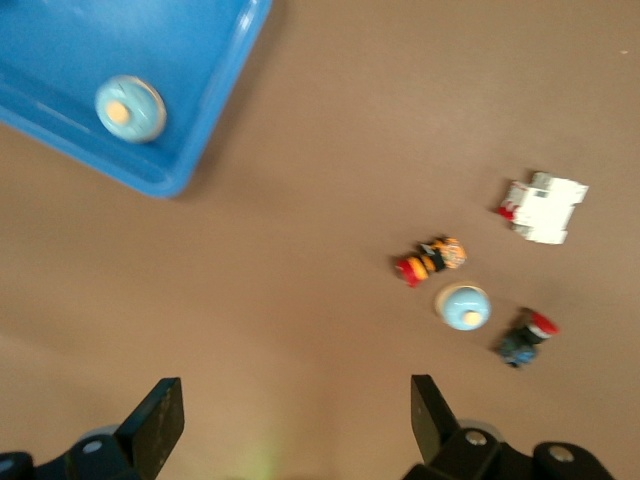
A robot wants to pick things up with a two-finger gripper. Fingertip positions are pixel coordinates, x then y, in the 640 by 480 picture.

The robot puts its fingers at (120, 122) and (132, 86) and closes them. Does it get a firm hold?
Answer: No

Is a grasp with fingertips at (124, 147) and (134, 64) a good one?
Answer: Yes

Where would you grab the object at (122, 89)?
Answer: [[125, 67], [146, 149]]

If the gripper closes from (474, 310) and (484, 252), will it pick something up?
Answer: No

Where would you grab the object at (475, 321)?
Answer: [[435, 319], [487, 286]]

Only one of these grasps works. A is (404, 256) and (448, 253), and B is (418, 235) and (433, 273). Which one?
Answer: B

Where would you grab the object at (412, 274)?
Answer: [[408, 234], [441, 278]]

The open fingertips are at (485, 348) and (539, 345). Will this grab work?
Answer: Yes

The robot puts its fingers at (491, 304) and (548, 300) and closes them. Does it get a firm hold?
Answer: No

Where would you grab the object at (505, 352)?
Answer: [[496, 354], [550, 316]]

